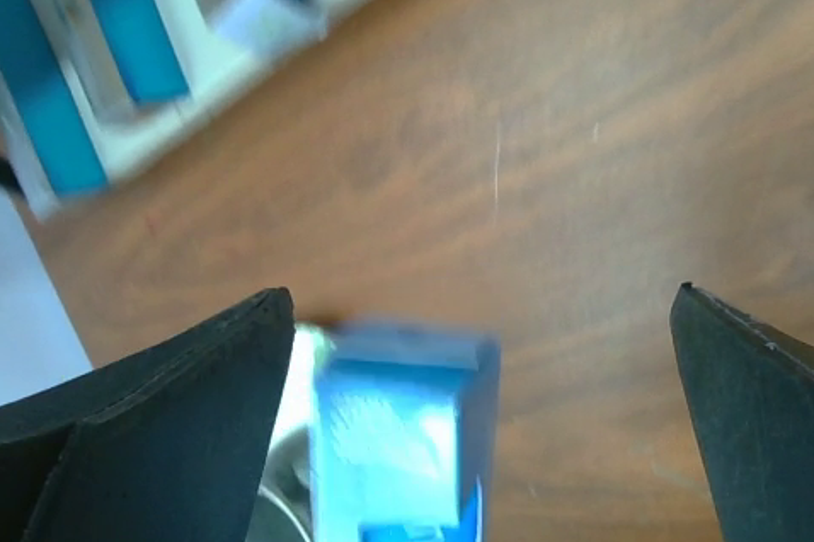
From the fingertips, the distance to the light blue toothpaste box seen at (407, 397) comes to 1.1 in.
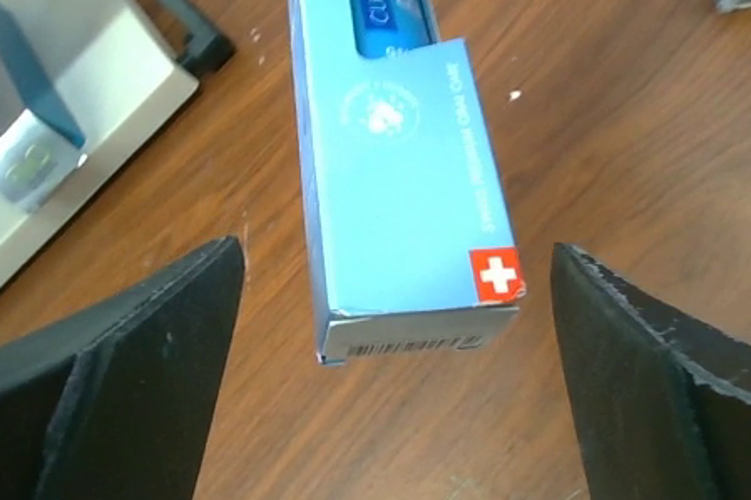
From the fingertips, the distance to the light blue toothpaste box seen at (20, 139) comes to 11.6 in.
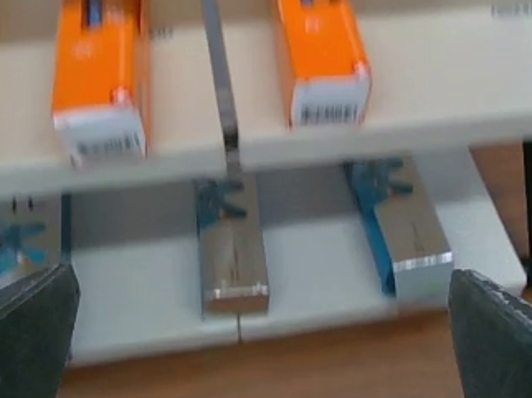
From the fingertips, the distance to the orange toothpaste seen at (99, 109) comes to 6.2 in.
